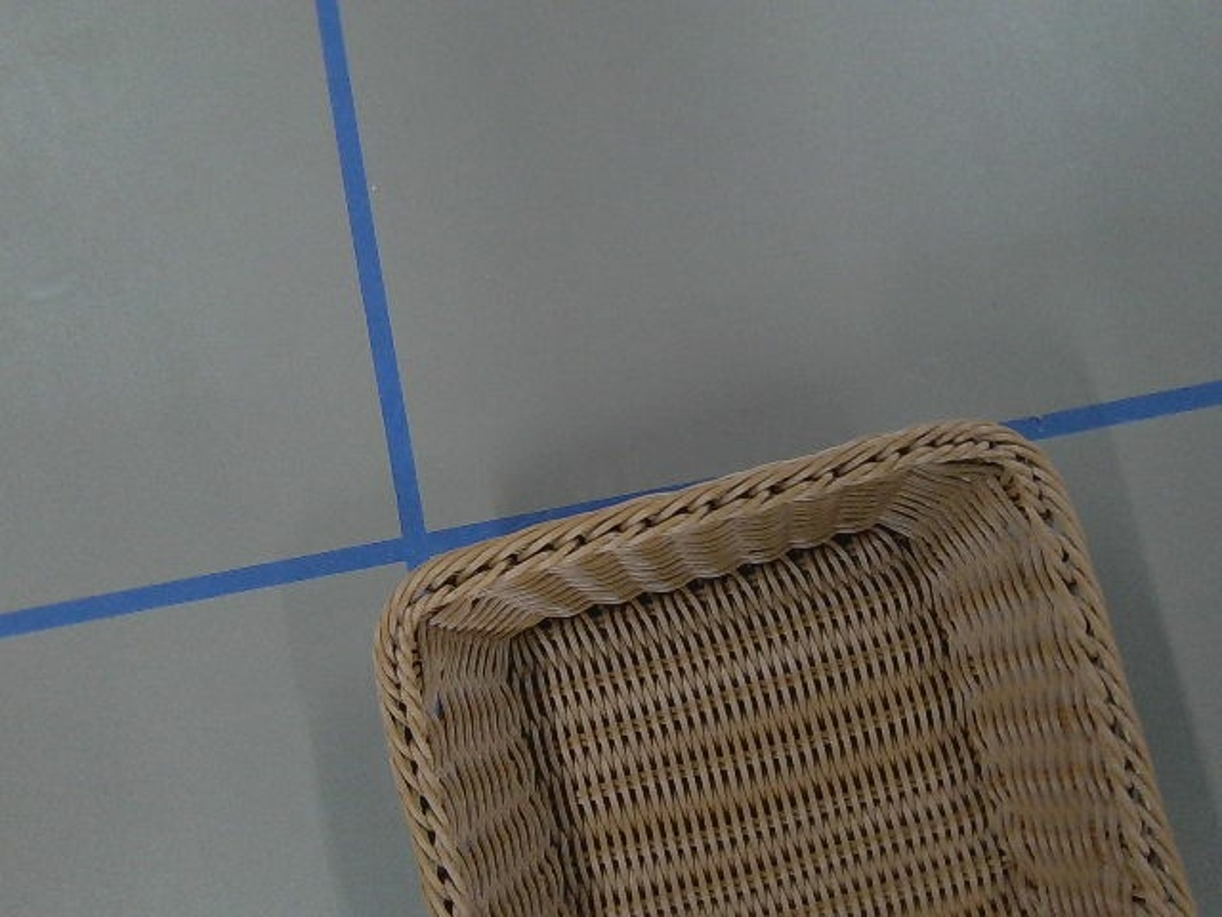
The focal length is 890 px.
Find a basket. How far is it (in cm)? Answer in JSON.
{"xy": [821, 682], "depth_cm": 35.3}
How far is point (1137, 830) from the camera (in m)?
0.29
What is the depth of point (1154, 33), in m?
0.40
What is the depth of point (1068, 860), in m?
0.32
